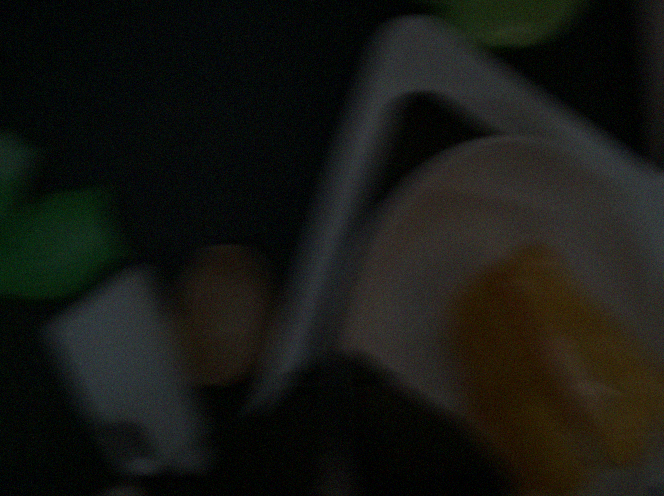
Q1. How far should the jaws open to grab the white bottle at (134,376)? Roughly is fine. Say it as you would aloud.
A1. Thirty-five millimetres

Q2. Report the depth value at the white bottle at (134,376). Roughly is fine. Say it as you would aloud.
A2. One hundred sixty-eight millimetres

